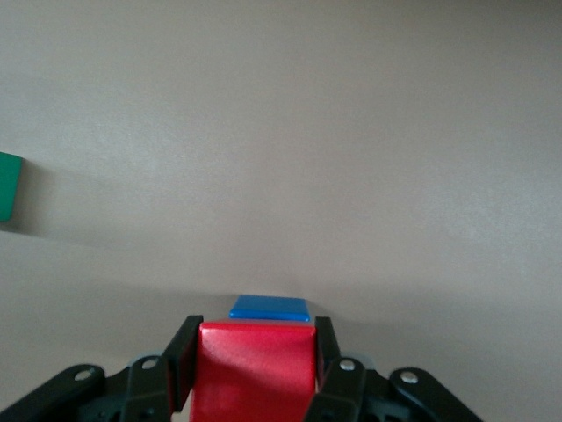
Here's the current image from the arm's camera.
(1) What depth does the camera see point (136,91) at? (Unit: meters)
Solution: 0.259 m.
(2) Where in the image do you see a red block, and how far from the camera (in meters)?
Solution: (255,369), 0.143 m
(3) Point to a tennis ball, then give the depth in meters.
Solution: Not in frame.
(4) How far off is point (502,301) from whoever took this picture? (Unit: meters)
Solution: 0.254 m.
